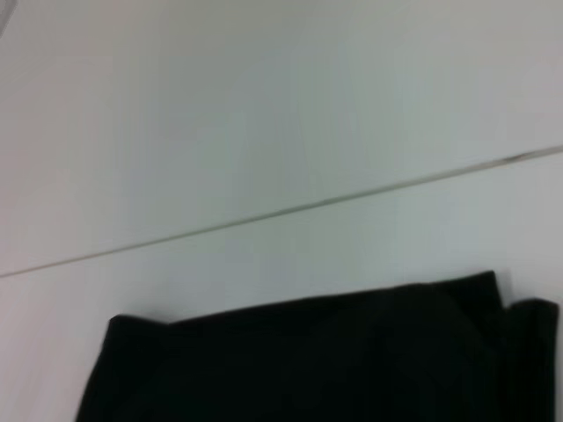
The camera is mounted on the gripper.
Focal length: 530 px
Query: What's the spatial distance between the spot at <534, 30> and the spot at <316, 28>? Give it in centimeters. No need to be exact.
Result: approximately 17 cm
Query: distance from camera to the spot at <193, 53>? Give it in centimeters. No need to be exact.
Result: approximately 51 cm
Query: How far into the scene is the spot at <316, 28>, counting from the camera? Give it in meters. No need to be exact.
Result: approximately 0.43 m
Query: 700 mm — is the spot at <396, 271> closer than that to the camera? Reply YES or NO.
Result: YES
